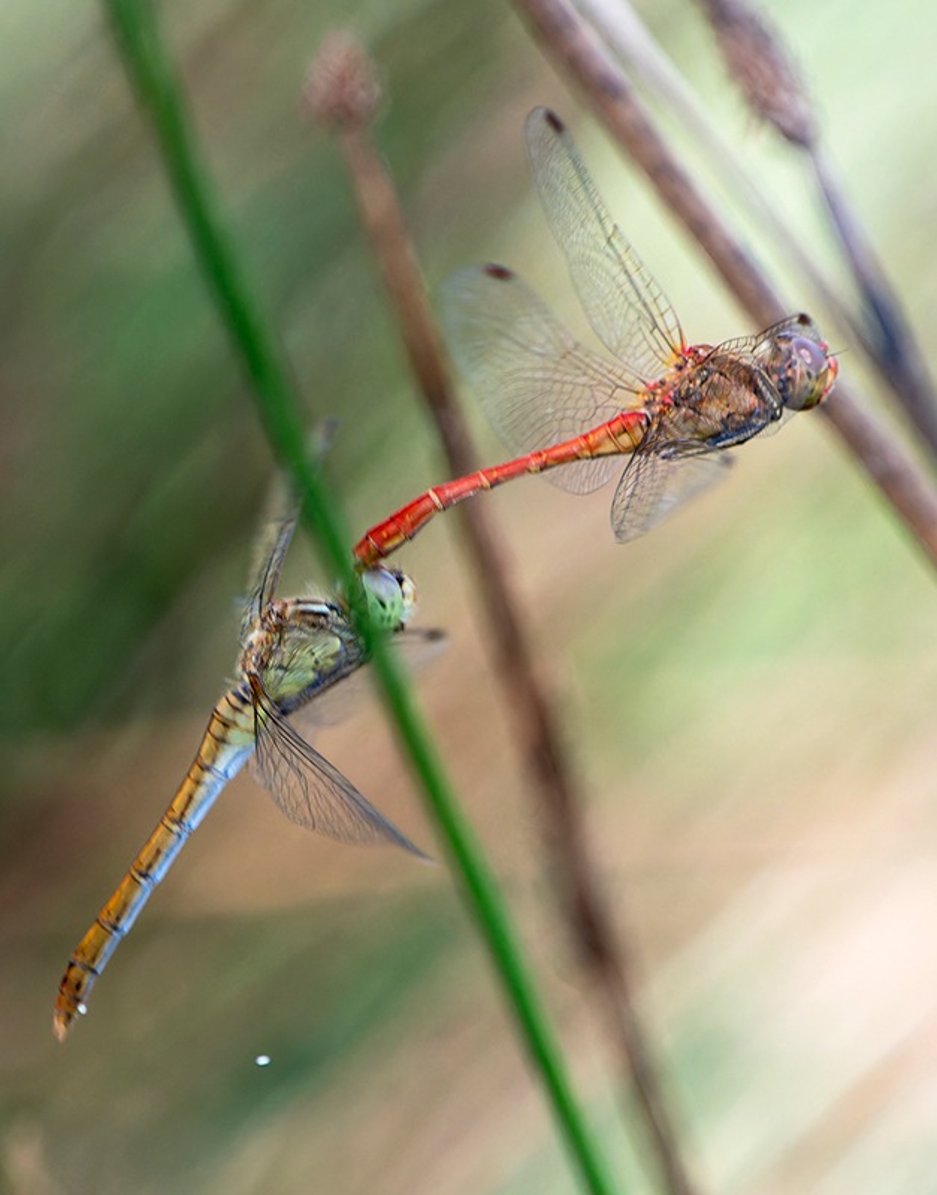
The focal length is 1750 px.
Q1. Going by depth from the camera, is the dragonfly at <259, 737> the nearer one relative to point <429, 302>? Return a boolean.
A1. true

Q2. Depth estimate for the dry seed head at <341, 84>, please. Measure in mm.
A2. ~125 mm

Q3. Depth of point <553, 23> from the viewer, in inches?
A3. ~4.9 in

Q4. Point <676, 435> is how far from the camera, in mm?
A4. ~137 mm

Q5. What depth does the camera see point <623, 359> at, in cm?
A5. ~14.1 cm

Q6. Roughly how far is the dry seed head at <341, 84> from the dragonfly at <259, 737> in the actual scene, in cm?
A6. ~4.7 cm

